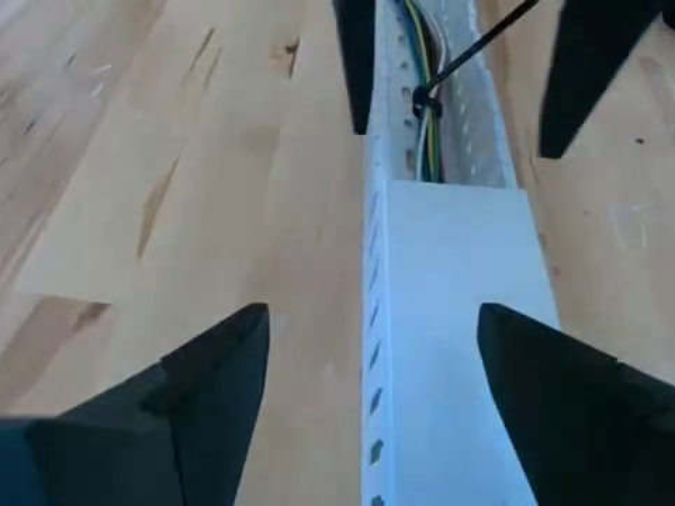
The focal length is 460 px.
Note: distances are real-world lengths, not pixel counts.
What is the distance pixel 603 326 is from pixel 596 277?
0.078 feet

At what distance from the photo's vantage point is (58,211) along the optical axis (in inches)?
7.38

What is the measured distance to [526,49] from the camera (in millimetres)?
294

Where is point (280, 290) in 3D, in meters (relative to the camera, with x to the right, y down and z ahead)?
(-0.022, 0.015, 0.179)

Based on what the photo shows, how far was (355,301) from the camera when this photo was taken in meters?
0.18

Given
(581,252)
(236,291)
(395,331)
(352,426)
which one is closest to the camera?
(395,331)

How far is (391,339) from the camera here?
0.12 m

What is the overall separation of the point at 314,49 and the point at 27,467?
0.27 m

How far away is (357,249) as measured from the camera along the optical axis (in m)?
0.19

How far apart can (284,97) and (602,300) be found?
0.596ft

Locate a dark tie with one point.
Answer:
[468, 55]

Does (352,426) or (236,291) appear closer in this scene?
(352,426)

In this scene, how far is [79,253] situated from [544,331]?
16.9cm

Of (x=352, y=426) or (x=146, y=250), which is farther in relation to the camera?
(x=146, y=250)

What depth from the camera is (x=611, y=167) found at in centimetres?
24.0

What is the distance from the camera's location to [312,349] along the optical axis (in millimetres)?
167

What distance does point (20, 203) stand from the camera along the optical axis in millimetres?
188

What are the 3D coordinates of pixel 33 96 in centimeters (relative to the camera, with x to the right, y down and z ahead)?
(-15.1, -7.8, 22.3)
